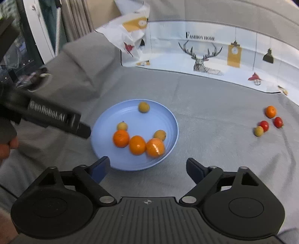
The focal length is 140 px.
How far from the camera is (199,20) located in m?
0.427

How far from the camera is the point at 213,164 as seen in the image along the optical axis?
259mm

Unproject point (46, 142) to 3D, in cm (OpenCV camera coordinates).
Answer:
(-24.1, 4.0, 26.6)

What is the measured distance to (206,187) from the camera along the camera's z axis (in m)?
0.067

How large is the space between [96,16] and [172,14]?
64.3 centimetres

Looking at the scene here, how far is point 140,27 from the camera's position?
504 millimetres

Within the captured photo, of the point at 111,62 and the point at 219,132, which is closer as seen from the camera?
the point at 219,132

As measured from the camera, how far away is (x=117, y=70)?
0.510m

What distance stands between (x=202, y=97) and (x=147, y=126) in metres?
0.194

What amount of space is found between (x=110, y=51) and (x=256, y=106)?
1.710 feet

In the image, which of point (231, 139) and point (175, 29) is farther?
point (175, 29)

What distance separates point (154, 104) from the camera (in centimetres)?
35.6

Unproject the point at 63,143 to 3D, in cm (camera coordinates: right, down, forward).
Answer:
(-22.3, 4.5, 31.5)

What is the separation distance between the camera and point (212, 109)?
1.171ft

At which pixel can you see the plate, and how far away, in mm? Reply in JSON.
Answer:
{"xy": [104, 120], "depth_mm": 345}

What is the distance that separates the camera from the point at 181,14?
1.433ft

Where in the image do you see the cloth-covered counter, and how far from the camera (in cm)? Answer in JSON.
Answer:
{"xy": [214, 116], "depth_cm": 34.1}

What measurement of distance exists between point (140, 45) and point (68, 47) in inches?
14.31

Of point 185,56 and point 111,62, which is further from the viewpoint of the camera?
point 185,56
